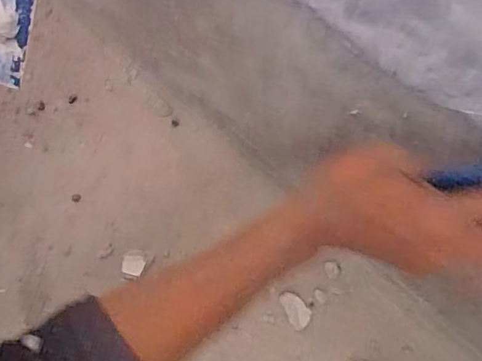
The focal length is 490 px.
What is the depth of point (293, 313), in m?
0.522
